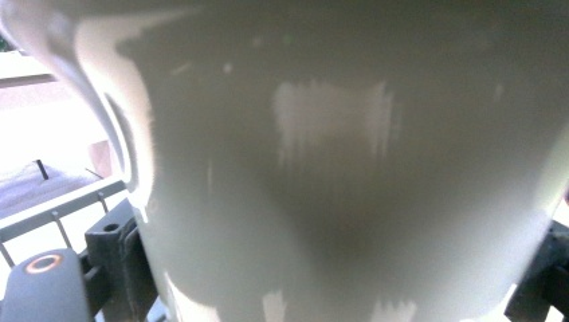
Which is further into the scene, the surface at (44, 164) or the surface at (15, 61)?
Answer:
The surface at (44, 164)
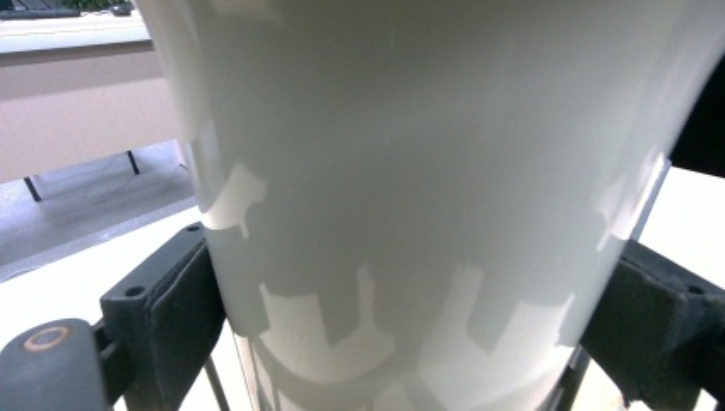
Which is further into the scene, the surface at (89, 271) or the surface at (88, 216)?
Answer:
The surface at (88, 216)
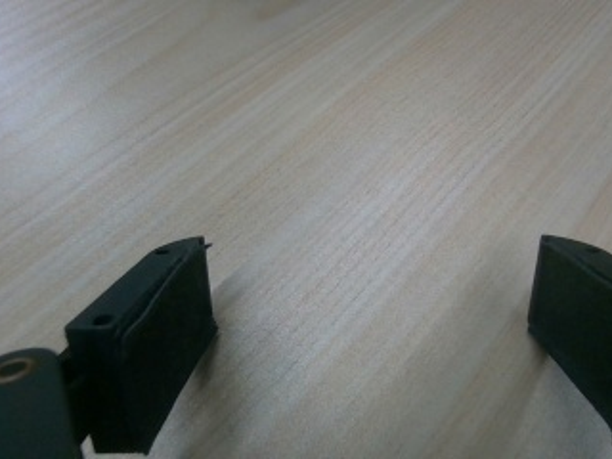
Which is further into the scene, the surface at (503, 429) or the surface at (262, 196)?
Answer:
The surface at (262, 196)
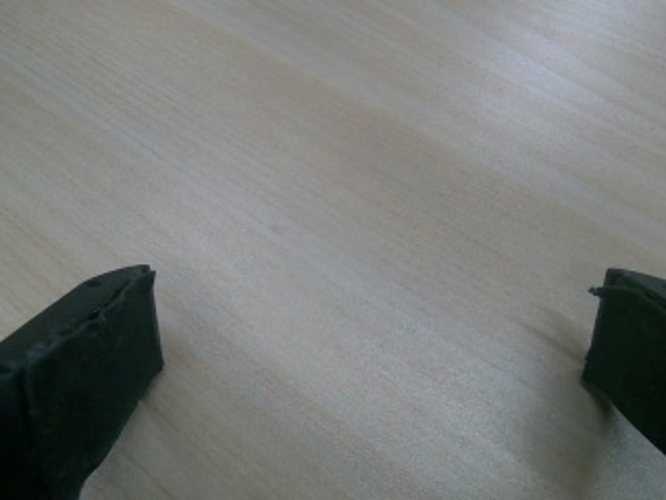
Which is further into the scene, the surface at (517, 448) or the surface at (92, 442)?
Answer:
The surface at (517, 448)
